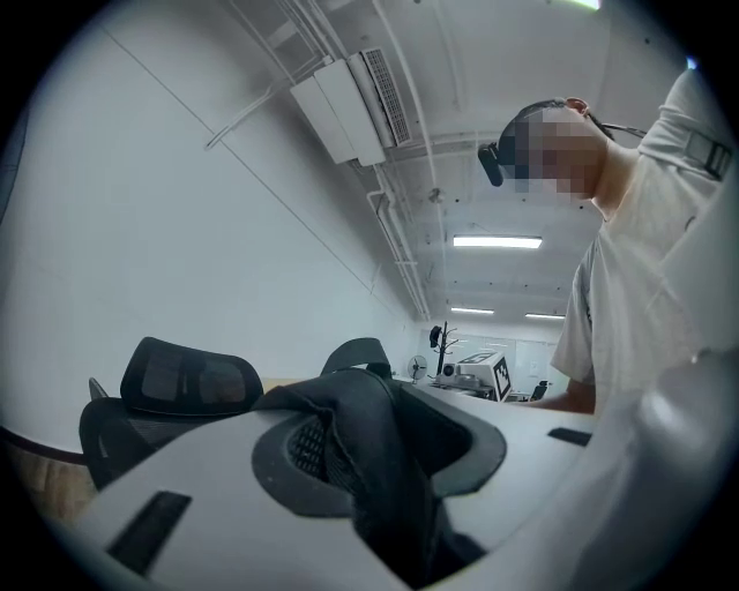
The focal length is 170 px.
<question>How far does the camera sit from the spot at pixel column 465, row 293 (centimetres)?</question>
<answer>512cm</answer>
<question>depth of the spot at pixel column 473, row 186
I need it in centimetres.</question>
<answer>214cm</answer>
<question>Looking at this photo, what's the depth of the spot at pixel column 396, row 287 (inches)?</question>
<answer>152in</answer>
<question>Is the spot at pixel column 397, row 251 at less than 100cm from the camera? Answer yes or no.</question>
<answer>No</answer>
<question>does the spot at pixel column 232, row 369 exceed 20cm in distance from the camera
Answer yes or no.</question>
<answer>Yes</answer>
